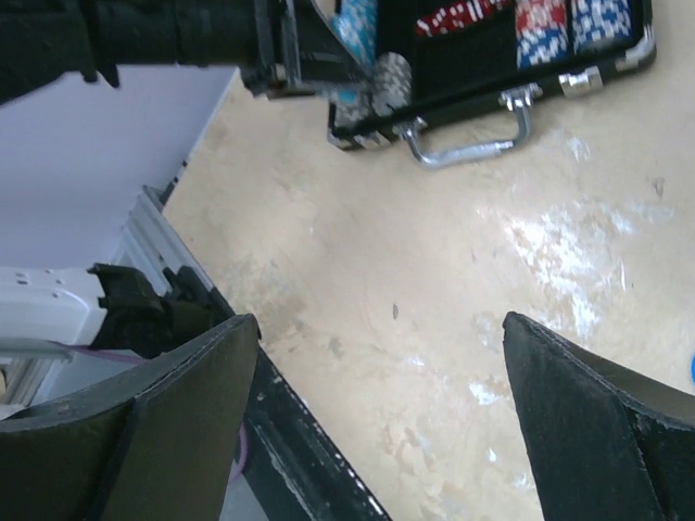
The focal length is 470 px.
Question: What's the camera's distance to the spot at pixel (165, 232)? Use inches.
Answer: 28.0

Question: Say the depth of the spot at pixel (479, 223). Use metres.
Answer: 0.406

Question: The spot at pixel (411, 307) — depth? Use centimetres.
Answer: 43.3

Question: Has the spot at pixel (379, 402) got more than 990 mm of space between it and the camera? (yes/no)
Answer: No.

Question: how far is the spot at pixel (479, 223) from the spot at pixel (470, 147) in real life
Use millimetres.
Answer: 69

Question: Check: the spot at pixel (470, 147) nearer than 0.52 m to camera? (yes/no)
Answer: Yes.

